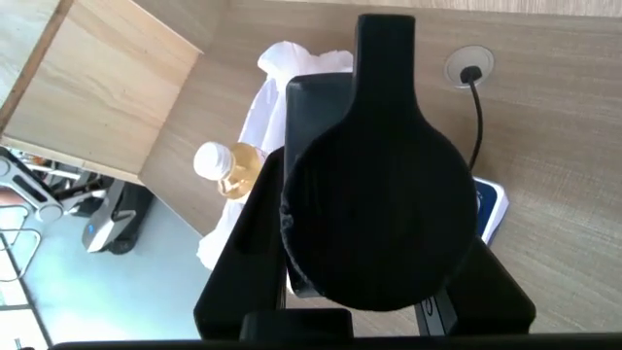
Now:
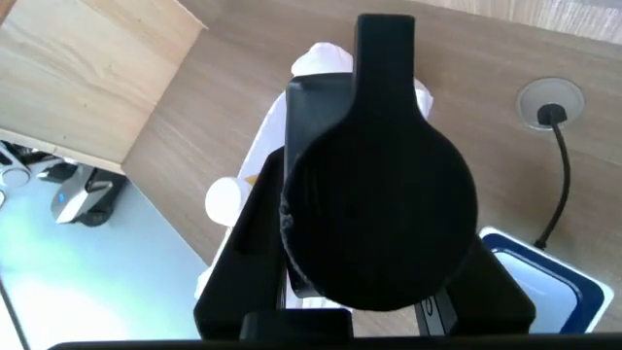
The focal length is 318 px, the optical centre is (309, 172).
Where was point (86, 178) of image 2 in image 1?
[111, 208]
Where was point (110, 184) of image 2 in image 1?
[134, 212]
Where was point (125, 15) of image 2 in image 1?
[135, 48]
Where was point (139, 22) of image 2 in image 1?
[146, 53]
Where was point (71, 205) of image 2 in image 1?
[100, 235]
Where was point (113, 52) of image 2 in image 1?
[126, 80]
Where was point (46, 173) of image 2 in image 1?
[76, 208]
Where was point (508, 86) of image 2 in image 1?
[437, 58]
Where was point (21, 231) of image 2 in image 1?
[57, 268]
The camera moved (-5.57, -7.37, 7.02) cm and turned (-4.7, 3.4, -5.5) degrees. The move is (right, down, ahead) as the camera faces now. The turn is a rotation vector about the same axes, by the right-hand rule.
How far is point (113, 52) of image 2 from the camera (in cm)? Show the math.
Match in image 1: (126, 80)
Lens distortion: small
Corrected for the turn = (126, 80) rotated by (4.7, -3.4, 5.5) degrees = (106, 27)
Shift in y = 27 − 52 = -25 px
Pixels from centre = 27 − 172 = -145 px
Depth = (focal length × move down − pixels from centre × move ahead) ÷ shift = (318 × (-7.37) − (-145) × 7.02) ÷ (-25) = (-2343.66 − (-1017.9)) ÷ (-25) = -1325.76 ÷ (-25) = 53.0 cm
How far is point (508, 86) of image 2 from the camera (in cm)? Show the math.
Match in image 1: (437, 58)
Lens distortion: small
Corrected for the turn = (437, 58) rotated by (4.7, -3.4, 5.5) degrees = (431, 43)
Shift in x = 431 − 508 = -77 px
Pixels from centre = 431 − 309 = 122 px
Depth = (focal length × move right − pixels from centre × move ahead) ÷ shift = (318 × (-5.57) − 122 × 7.02) ÷ (-77) = (-1771.26 − 856.44) ÷ (-77) = -2627.7 ÷ (-77) = 34.1 cm
